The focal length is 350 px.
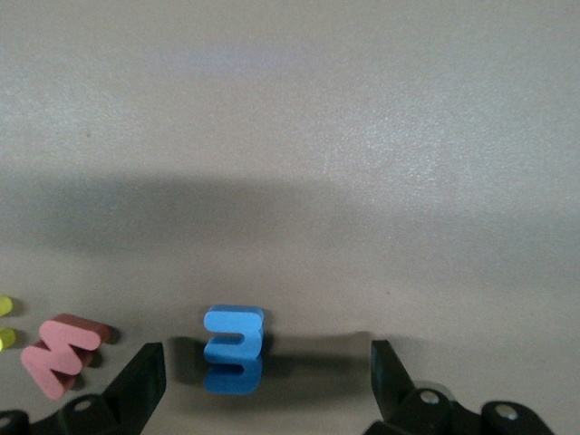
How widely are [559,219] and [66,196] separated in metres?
0.208

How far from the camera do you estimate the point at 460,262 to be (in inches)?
5.87

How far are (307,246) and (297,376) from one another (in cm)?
5.8

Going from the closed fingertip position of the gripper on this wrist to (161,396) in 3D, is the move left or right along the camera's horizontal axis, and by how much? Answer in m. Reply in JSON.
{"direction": "left", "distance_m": 0.043}

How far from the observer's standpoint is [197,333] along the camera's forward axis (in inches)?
5.96

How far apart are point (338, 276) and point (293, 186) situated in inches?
1.69

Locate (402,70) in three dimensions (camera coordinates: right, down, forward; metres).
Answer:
(0.045, -0.060, 0.141)

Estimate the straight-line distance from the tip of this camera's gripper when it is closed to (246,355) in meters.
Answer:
0.021

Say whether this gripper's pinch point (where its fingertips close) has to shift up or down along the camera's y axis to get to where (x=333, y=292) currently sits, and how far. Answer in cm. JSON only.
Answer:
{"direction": "up", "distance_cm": 2.8}

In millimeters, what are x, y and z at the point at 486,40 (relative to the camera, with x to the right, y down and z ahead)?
(78, -72, 140)

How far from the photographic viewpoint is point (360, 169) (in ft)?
0.475

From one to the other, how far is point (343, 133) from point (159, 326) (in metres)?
0.113

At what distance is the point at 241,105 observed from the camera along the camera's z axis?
142mm

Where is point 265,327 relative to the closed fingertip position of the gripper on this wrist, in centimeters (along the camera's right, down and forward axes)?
(0.0, -1.3, -1.2)

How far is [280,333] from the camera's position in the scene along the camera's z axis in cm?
15.2

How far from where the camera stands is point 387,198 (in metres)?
0.146

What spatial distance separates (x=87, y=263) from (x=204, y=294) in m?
0.051

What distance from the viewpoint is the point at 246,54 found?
0.458ft

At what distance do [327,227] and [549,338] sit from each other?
4.34 inches

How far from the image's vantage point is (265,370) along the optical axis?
0.154m

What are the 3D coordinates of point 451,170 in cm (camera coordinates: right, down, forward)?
(6.6, -2.0, 14.5)

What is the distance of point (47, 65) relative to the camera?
5.48 inches
